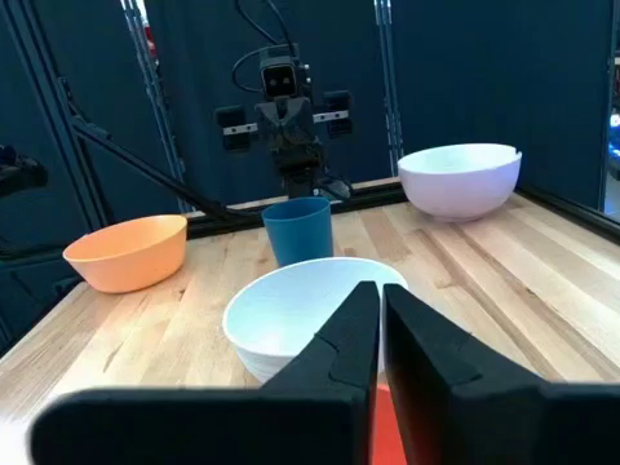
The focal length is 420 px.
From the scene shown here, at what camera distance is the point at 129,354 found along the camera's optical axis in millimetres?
454

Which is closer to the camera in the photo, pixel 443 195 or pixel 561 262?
pixel 561 262

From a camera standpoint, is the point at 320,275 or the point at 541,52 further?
the point at 541,52

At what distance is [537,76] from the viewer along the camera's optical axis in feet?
4.430

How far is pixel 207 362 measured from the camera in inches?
16.32

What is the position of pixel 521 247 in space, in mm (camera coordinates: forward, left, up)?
(510, -266, -19)

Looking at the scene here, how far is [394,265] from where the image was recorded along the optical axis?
531 mm

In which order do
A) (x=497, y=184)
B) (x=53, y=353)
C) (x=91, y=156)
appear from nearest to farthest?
(x=53, y=353)
(x=497, y=184)
(x=91, y=156)

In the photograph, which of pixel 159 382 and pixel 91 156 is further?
pixel 91 156

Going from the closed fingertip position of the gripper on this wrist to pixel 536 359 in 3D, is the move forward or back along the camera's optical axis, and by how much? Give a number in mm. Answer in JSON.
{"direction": "forward", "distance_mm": 217}

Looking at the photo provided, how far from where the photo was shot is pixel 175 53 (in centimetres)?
122.4

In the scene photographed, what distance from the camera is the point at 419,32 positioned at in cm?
130.1

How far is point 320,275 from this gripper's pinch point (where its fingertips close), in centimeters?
30.7

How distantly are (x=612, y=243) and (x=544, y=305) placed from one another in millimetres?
170

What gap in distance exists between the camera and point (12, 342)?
52.9cm

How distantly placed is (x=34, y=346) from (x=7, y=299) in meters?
1.031

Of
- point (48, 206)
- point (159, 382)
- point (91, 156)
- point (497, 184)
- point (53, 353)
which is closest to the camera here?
point (159, 382)

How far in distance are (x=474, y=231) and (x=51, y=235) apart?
1.148m

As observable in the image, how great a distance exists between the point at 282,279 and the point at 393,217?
0.353 m

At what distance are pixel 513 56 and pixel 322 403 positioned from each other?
1.573m

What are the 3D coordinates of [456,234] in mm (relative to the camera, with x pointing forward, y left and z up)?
(586, -210, -3)

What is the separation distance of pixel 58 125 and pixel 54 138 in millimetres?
24

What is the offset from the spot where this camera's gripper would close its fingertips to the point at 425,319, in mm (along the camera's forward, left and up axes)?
(-28, -4, 2)

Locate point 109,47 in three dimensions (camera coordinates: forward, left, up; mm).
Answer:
(1229, 566, 525)

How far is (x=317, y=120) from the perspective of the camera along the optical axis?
57.7 cm

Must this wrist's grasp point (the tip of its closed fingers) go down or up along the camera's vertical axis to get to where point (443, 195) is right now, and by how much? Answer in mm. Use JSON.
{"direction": "up", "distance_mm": 71}

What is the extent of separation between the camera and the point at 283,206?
510mm
